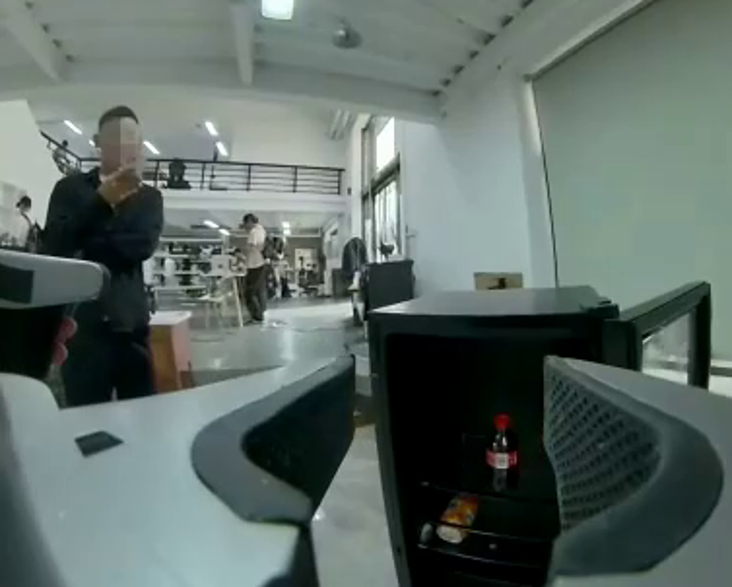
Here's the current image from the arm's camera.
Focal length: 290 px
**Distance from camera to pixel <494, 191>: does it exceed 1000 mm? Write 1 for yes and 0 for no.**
1

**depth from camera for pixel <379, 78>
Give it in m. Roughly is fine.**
2.33

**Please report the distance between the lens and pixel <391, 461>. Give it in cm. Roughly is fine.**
53

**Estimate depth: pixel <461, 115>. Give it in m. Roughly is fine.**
2.31

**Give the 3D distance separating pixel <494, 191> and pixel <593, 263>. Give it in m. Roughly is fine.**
0.96

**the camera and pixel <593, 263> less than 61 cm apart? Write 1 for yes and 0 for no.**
0

